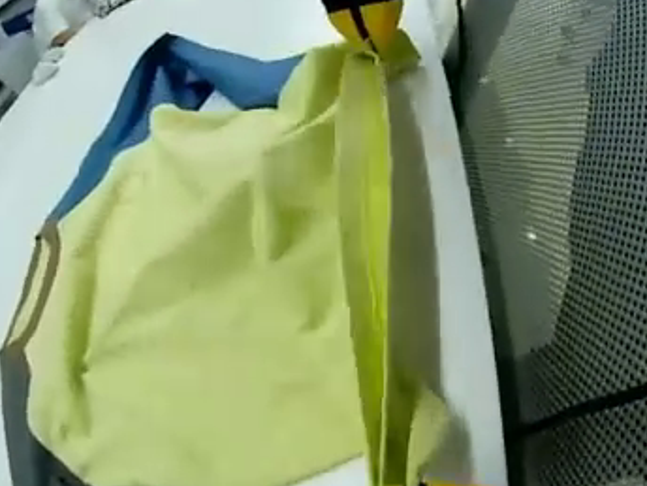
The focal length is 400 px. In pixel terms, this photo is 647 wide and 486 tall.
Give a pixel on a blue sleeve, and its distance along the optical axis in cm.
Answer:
(194,72), 36.3 cm

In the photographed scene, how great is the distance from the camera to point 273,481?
150 millimetres

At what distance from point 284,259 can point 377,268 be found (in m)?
0.056

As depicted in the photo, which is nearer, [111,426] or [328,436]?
[328,436]

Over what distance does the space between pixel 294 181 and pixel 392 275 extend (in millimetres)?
80

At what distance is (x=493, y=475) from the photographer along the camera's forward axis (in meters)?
0.128

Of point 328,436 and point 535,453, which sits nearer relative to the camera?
point 535,453

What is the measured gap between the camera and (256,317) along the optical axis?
19.8cm

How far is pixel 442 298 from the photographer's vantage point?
178 mm

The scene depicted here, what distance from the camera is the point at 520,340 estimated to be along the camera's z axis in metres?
0.158

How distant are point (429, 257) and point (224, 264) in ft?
0.374

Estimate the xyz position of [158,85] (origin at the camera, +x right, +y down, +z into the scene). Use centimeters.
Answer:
(-18.0, -16.8, 37.5)

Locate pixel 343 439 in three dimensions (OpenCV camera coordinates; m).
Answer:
(0.006, 0.081, 0.152)

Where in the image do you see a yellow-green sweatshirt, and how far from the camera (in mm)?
(213, 307), 210 mm

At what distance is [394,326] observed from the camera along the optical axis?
0.580ft

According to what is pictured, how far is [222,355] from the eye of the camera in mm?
192

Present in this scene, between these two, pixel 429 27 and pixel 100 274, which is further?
pixel 429 27

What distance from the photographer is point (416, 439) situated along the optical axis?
0.133 metres

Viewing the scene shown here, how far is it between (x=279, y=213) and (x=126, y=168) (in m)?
0.193
